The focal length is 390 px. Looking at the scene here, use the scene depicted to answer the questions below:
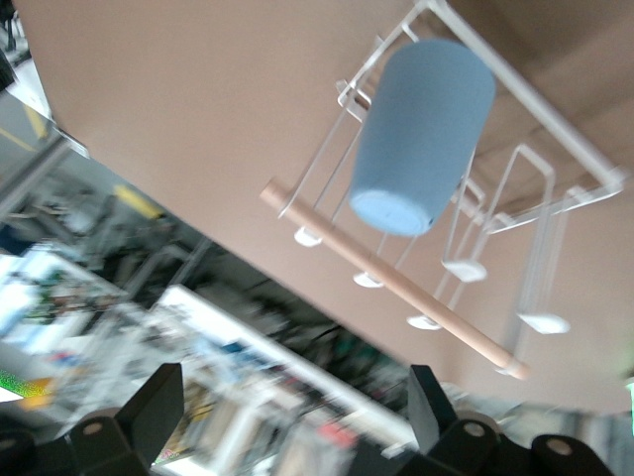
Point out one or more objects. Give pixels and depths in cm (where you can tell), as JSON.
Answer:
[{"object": "light-blue cup", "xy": [421, 138], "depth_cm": 21.1}, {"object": "white wire cup holder", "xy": [536, 99]}]

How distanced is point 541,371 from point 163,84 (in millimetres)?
794

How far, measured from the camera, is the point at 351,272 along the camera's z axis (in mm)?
726

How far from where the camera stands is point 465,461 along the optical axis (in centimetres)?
8.9

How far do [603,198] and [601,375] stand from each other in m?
0.440

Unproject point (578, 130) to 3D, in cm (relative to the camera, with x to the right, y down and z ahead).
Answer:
(20.7, -9.0, 30.5)

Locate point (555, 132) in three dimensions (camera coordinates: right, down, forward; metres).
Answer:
(0.187, -0.087, 0.303)

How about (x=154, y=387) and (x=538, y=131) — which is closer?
(x=154, y=387)

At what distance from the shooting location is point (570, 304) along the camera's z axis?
0.500m

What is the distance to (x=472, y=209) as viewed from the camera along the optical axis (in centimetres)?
43.2

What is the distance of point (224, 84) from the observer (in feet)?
1.478

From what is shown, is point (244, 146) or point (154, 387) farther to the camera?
point (244, 146)

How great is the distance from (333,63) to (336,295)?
575 millimetres

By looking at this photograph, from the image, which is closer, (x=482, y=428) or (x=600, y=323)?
(x=482, y=428)

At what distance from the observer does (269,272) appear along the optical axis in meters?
0.933

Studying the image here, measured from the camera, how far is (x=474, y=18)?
0.893ft

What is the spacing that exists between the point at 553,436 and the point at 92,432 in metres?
0.122

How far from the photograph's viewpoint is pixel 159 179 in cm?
76.8
